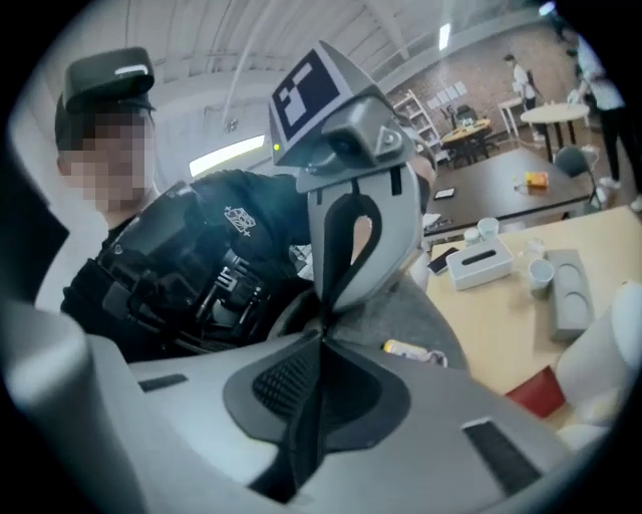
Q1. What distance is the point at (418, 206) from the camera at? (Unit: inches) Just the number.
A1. 3.1

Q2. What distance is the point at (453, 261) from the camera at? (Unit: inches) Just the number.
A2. 19.1

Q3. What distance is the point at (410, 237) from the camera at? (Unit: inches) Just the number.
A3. 3.2

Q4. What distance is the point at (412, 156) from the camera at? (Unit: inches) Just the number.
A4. 2.9

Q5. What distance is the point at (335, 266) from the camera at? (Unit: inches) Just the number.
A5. 4.8

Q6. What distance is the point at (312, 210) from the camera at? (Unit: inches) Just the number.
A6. 4.9

